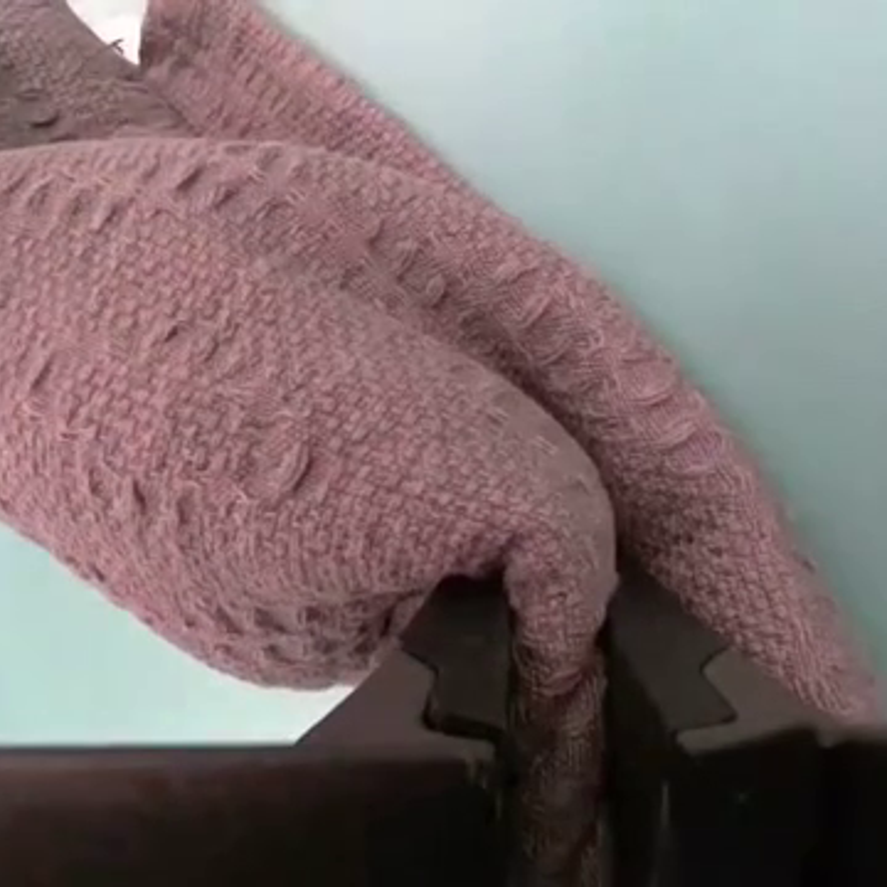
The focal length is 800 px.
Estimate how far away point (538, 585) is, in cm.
9.0
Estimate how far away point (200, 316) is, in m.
0.11
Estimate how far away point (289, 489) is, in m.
0.10
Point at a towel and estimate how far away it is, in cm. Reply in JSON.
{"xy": [188, 370], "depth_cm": 11.1}
